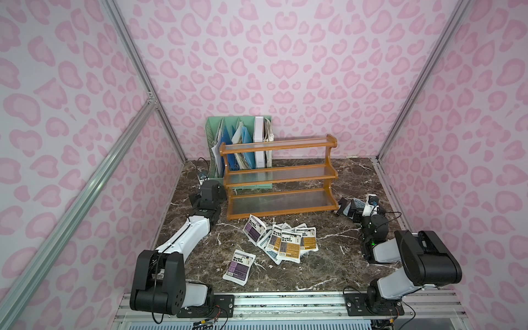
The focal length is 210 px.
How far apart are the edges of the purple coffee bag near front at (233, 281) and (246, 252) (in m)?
0.12
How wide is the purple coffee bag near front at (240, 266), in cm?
9.0
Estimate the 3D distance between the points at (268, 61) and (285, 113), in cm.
26.2
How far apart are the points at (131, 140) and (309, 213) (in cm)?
81.3
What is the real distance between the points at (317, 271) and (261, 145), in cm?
59.5
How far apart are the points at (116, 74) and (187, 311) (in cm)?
89.4
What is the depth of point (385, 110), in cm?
103.9
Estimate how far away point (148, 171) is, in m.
0.95
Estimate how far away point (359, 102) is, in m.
1.01
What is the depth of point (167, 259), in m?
0.44
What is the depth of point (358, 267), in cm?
84.1
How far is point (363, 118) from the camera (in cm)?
107.5
